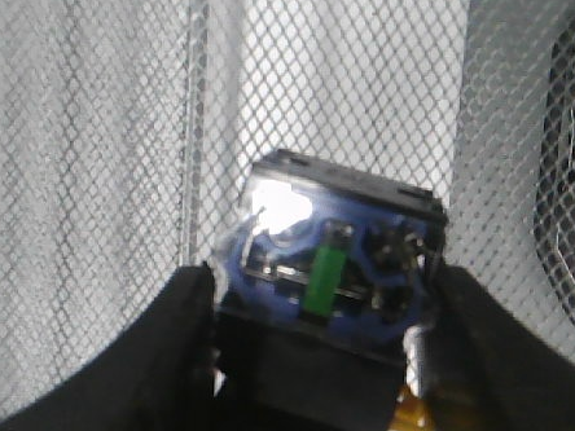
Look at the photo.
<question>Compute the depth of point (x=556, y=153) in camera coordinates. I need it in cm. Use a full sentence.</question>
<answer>The camera sees point (x=556, y=153) at a depth of 24.1 cm.</answer>
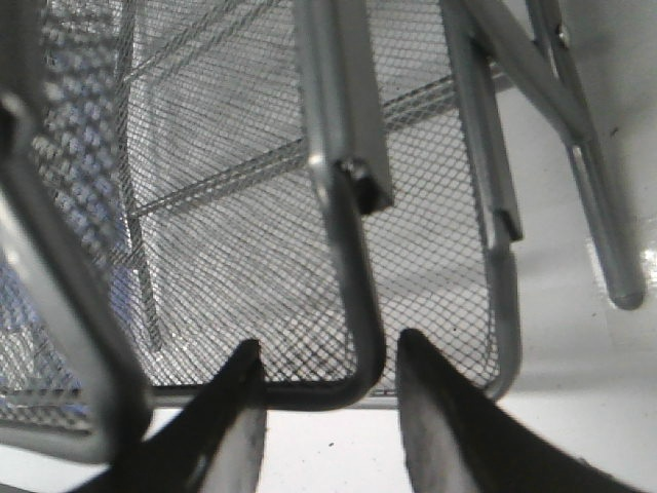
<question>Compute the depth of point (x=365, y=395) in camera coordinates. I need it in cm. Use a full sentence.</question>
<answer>The camera sees point (x=365, y=395) at a depth of 10.2 cm.</answer>
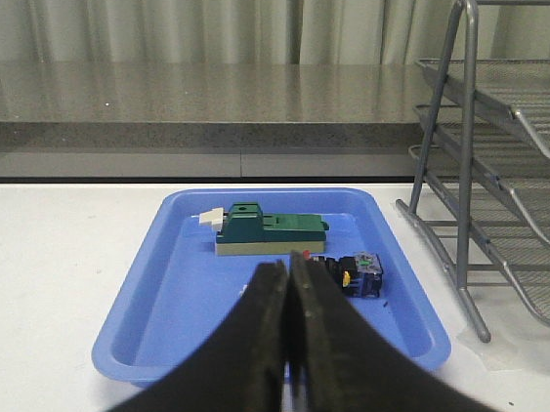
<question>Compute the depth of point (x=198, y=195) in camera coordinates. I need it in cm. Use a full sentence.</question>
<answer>The camera sees point (x=198, y=195) at a depth of 62.1 cm.</answer>
